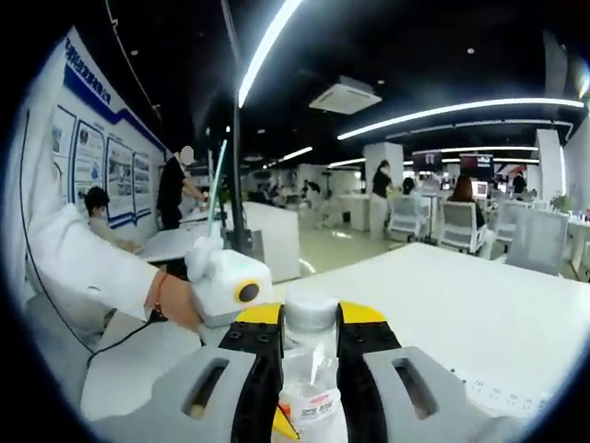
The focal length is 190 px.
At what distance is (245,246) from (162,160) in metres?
5.42

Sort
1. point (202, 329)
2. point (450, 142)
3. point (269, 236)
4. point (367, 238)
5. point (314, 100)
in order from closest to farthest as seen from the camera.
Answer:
point (202, 329)
point (269, 236)
point (314, 100)
point (367, 238)
point (450, 142)

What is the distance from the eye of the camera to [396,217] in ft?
8.58

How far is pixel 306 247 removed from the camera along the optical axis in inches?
128.49

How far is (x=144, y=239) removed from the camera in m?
2.77

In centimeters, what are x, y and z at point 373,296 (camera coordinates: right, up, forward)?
(17.1, -20.8, 44.4)

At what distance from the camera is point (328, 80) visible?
246.8 centimetres

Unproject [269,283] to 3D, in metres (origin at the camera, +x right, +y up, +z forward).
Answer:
(-0.035, -0.065, 0.175)

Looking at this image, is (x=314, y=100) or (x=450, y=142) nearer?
(x=314, y=100)

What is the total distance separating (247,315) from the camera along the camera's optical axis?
0.281 feet

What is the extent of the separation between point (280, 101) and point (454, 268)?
12.094 feet

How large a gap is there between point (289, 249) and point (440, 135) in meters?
5.26

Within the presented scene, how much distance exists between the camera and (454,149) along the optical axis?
13.037 feet

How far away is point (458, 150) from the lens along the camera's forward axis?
3.88 meters

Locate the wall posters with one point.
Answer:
[98,157]

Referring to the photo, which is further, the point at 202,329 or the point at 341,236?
the point at 341,236

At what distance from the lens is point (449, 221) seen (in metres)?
1.74

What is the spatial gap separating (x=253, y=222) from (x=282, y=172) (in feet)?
11.94
